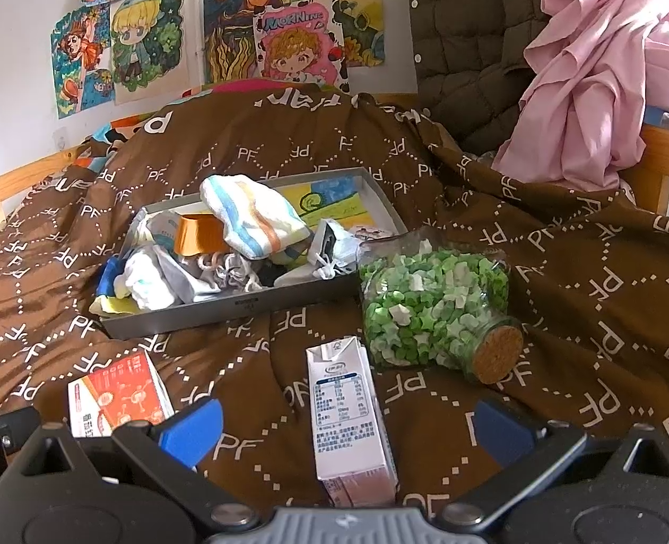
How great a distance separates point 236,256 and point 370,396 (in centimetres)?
23.3

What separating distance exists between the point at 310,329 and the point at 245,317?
2.99 inches

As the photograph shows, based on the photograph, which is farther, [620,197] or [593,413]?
[620,197]

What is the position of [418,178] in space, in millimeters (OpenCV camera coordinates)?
(127, -144, 578)

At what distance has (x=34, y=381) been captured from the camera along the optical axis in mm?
288

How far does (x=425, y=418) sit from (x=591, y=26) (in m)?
0.520

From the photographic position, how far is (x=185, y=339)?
1.255ft

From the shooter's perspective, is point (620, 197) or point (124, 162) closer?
point (620, 197)

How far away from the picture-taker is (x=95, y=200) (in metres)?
0.546

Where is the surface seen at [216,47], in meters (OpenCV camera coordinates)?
(-0.344, -0.659, 0.979)

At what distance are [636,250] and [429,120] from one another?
514 mm

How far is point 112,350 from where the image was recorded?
0.356m

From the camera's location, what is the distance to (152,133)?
2.234ft

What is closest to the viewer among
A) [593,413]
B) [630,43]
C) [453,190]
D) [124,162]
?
[593,413]

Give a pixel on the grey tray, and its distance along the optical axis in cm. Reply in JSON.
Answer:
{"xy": [238, 308], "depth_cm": 38.9}

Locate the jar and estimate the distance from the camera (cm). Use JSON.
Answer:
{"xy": [437, 303], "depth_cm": 28.8}

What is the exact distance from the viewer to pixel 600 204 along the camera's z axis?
30.3 cm

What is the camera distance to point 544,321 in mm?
291

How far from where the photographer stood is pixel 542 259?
35.0 centimetres

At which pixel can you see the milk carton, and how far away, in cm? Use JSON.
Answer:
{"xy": [349, 422], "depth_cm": 21.3}

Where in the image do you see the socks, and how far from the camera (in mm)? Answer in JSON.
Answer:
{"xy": [251, 221], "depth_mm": 405}
